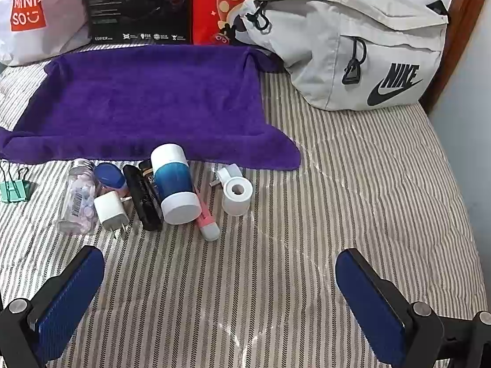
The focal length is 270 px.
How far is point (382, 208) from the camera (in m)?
0.29
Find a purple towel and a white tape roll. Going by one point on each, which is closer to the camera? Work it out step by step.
Purple towel: at (103, 104), depth ≈ 36.1 cm
White tape roll: at (238, 189), depth ≈ 27.0 cm
Compare the depths: 27.0 < 36.1
Closer: white tape roll
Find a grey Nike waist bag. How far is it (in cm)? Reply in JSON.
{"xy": [353, 48], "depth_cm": 29.7}
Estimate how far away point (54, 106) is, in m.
0.35
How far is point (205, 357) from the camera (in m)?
0.19
